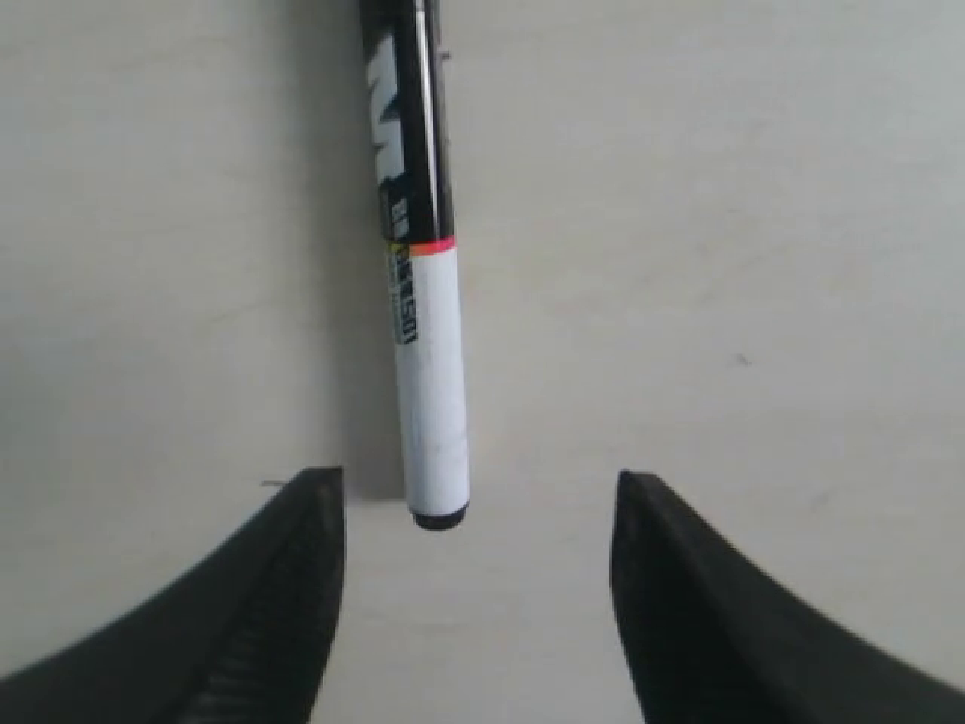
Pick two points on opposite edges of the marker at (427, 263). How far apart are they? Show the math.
True size ~ 1.4 cm
Edge pixels: (387, 266), (455, 262)
Apparent size = sqrt((455 - 387)**2 + (266 - 262)**2) = 68 px
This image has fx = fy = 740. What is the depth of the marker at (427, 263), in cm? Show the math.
Depth = focal length * true size / apparent size = 740 * 1.4 / 68 = 15.2 cm
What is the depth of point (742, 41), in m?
0.153
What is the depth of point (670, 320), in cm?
17.4
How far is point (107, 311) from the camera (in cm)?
15.8
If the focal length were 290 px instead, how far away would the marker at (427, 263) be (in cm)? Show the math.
Depth = focal length * true size / apparent size = 290 * 1.4 / 68 = 6.0 cm
